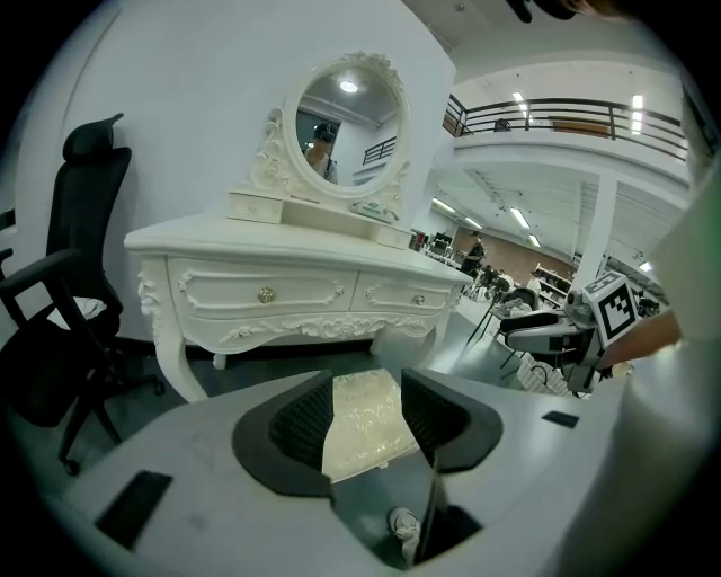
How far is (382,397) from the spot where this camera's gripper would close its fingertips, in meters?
0.401

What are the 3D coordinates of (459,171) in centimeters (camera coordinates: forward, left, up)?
(271.4, -186.1, 230.5)

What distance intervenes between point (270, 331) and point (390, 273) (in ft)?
1.025

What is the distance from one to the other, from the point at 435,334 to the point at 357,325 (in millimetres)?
390

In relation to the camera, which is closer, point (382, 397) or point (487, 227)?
point (382, 397)

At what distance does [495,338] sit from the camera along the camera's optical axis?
6.408 ft

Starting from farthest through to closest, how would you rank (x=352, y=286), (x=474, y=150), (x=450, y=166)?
(x=450, y=166)
(x=474, y=150)
(x=352, y=286)

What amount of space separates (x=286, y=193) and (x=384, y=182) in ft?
1.358

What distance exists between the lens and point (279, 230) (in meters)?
0.413

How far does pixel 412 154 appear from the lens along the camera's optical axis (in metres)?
0.675

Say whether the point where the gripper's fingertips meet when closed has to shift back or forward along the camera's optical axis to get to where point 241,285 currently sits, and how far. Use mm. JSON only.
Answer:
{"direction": "forward", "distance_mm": 158}

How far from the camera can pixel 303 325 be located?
1.251 ft

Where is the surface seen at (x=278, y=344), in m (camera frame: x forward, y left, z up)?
(0.871, 0.476, -0.310)

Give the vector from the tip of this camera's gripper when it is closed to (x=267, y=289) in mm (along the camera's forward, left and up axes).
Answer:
(186, 190, 53)

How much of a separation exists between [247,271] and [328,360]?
2.921 feet

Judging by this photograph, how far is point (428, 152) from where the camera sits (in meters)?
0.713

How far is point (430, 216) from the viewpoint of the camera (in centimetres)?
429.2

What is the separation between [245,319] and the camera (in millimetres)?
300

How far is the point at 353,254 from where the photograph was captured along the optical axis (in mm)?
362

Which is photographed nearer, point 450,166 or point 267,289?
point 267,289

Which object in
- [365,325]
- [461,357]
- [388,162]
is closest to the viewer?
[365,325]

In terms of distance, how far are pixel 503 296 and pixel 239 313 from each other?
2191mm

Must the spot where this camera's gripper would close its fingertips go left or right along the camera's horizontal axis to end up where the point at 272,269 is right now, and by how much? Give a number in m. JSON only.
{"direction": "left", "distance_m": 0.176}

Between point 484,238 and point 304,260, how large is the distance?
21.277 ft

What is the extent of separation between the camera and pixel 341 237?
57.8cm

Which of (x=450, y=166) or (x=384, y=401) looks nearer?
(x=384, y=401)

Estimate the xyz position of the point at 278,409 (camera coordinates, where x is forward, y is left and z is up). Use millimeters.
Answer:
(64, 39, -55)
